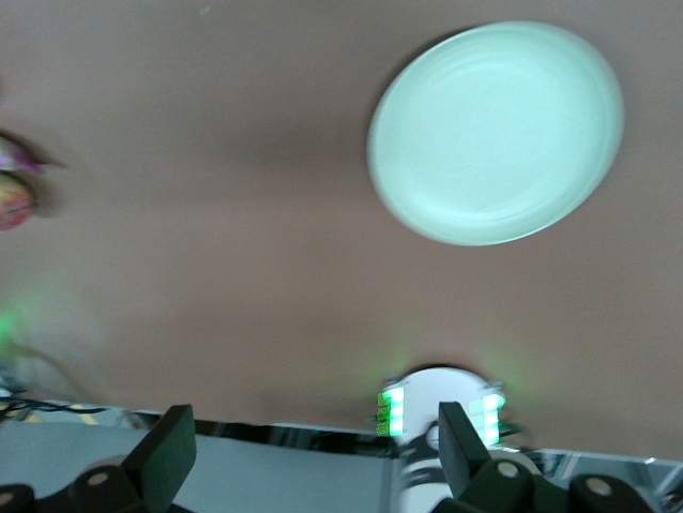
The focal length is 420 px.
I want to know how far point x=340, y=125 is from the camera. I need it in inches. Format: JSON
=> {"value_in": 17.1}
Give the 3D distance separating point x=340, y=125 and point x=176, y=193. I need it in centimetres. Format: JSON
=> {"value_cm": 23.7}
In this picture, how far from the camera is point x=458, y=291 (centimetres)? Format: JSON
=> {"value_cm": 55.3}
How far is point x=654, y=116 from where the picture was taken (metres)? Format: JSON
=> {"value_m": 0.378}
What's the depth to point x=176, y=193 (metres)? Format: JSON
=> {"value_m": 0.528}
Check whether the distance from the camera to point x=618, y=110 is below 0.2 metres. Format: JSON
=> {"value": false}
